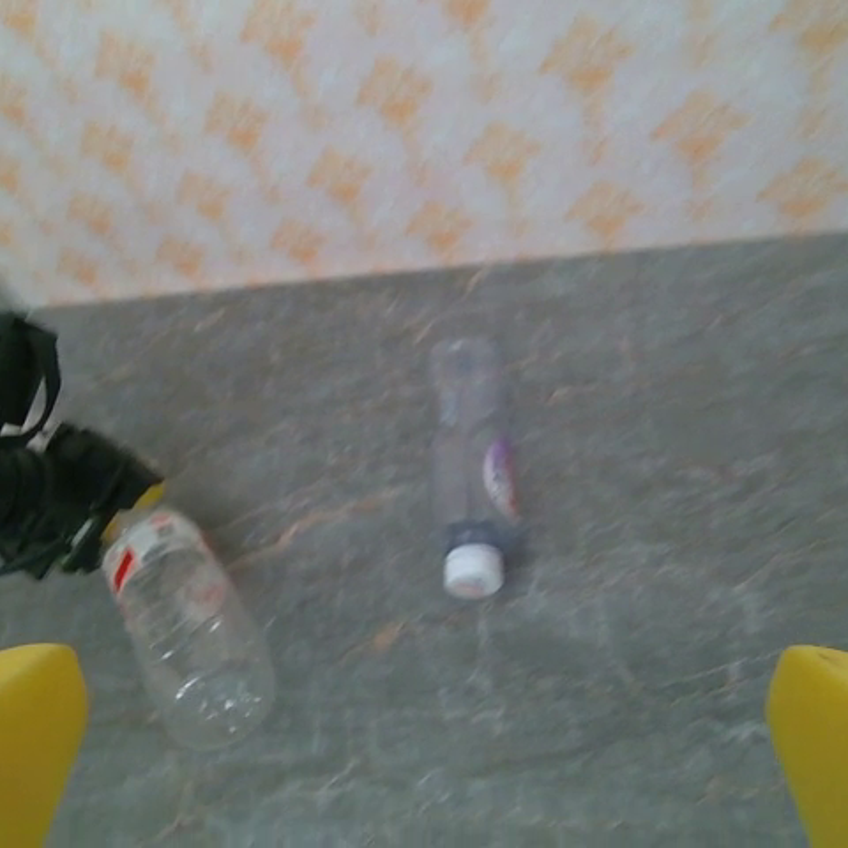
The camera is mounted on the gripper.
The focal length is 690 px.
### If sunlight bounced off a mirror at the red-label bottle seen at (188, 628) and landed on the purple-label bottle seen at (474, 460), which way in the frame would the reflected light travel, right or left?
Right.

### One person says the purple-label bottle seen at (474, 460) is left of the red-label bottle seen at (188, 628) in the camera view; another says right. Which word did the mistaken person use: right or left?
Left.

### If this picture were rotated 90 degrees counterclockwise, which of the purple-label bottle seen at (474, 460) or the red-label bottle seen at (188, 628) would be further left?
The purple-label bottle.

